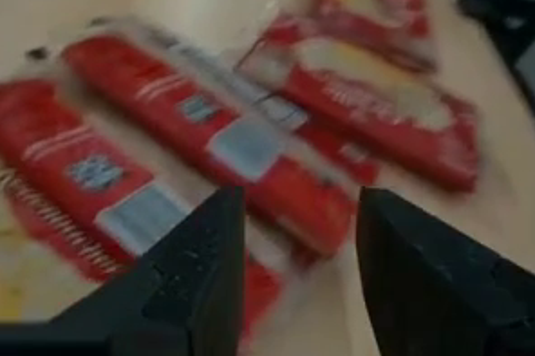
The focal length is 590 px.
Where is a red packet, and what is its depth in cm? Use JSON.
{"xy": [416, 123], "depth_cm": 39.0}
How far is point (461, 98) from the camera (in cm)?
45.7
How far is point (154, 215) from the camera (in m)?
0.242
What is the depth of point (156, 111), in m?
0.285
